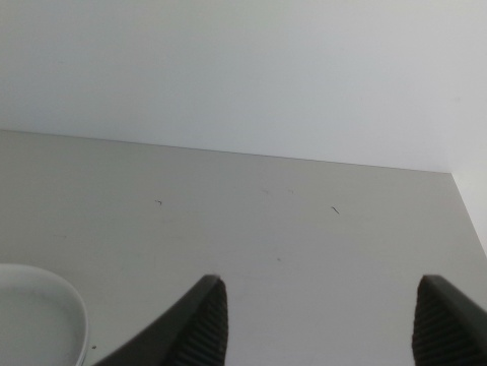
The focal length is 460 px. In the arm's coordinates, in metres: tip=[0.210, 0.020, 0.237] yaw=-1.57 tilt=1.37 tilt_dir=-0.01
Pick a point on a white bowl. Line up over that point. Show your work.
White bowl: at (30, 310)
Where the gripper would land: below the picture
Offset right in the picture ≈ -0.222 m
Offset up in the picture ≈ 0.192 m
Picture right, in the arm's axes = (cos(yaw), sin(yaw)) = (cos(-1.57), sin(-1.57)) = (0.001, -1.000)
Picture up, in the arm's axes = (-sin(yaw), cos(yaw)) = (1.000, 0.001)
Move = offset right × picture right + offset up × picture up = -0.222 × (0.001, -1.000) + 0.192 × (1.000, 0.001) = (0.192, 0.222) m
Target = tip + move = (0.210, 0.020) + (0.192, 0.222) = (0.402, 0.242) m
Distance to move = √(0.192² + 0.222²) = 0.294 m
Lined up before moving (within 0.02 m)? 0.294 ≥ 0.02, so no
